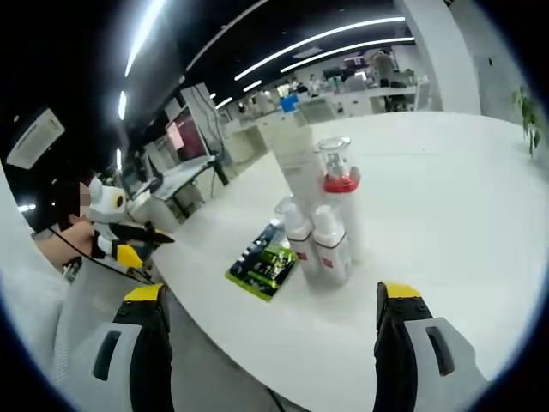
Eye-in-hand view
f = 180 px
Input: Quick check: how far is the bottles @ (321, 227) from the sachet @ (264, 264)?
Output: About 158 millimetres apart.
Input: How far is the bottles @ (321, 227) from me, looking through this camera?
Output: The bottles @ (321, 227) sits about 171 millimetres away.
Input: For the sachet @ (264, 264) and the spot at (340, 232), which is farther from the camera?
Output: The sachet @ (264, 264) is deeper.
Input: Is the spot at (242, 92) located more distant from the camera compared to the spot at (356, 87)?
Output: Yes.
